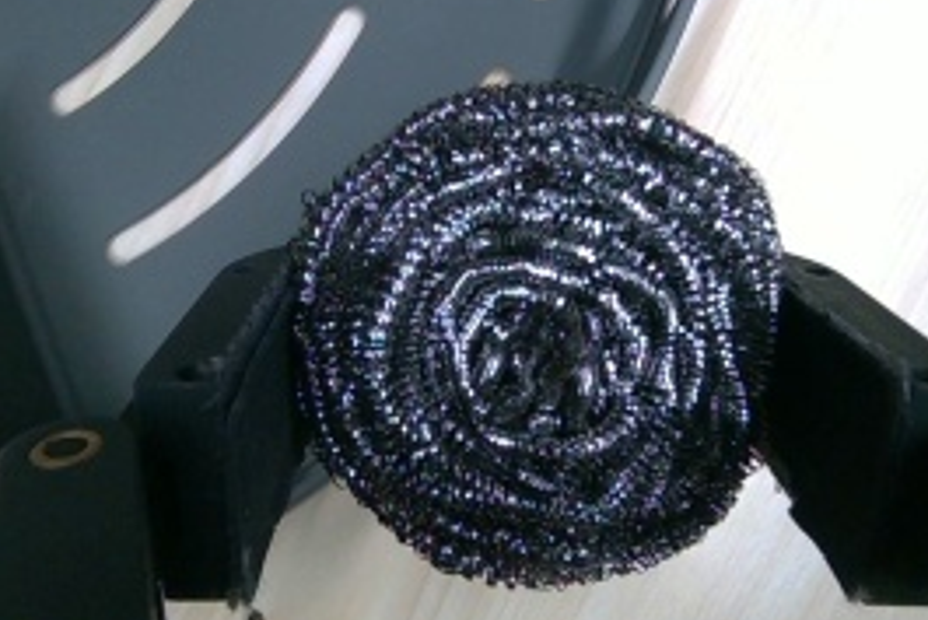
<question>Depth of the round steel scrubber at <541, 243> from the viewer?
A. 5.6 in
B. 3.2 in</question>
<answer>B</answer>
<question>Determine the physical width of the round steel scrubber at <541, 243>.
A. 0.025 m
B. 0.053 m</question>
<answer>B</answer>
